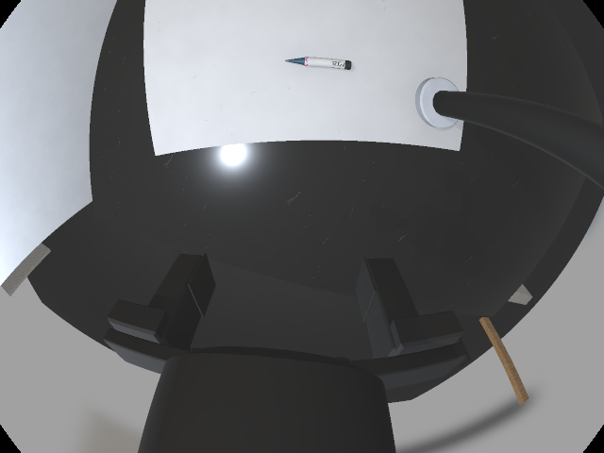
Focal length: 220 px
- What depth does the camera see the marker located at [322, 62] at, in inches? Just the number.
= 10.3
- The spot at [267, 243] — depth, in inches? Just the number.
= 17.4
- Who's closer to the camera, the spot at [238, 297] or the spot at [66, 191]?
= spot at [66, 191]
- Depth to the spot at [92, 82], please. (Unit: inches) Just the number.
= 11.1
- The spot at [386, 118] closer than 5 in to the lens? Write 1 for yes and 0 for no.
= 0
- Estimate depth: the spot at [327, 110]. (Unit: inches) Just the number.
= 12.3
